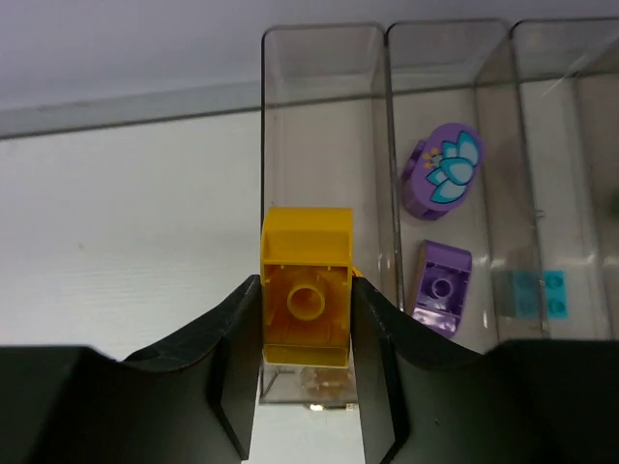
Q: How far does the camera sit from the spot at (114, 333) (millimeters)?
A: 273 millimeters, roughly.
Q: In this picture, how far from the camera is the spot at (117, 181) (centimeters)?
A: Estimated at 29.2 centimeters.
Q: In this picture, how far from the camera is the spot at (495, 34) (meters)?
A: The depth is 0.268 meters.
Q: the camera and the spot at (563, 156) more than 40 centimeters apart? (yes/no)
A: No.
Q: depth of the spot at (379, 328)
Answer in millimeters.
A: It's 90 millimeters away.
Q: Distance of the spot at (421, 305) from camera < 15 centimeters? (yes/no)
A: No.
